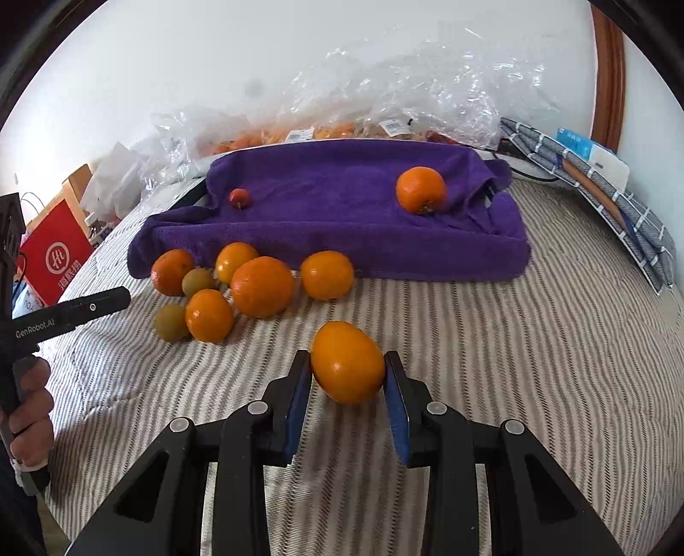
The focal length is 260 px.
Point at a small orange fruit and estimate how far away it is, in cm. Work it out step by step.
Position in the image: (347, 362)
Edge pixels: (320, 386), (372, 338)
Size in the image = sqrt((372 - 320)^2 + (386 - 338)^2) = 71 px
Physical size: about 3.0 cm
Depth = focal length * physical size / size in the image = 260 * 3.0 / 71 = 11.0 cm
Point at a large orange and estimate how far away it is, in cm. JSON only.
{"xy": [262, 287], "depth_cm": 14.6}
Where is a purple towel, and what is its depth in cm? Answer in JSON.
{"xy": [334, 223], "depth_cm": 16.5}
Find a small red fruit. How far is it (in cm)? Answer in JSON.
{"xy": [238, 197], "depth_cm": 25.2}
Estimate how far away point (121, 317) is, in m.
0.178
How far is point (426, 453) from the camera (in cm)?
6.3
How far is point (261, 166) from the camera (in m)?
0.322
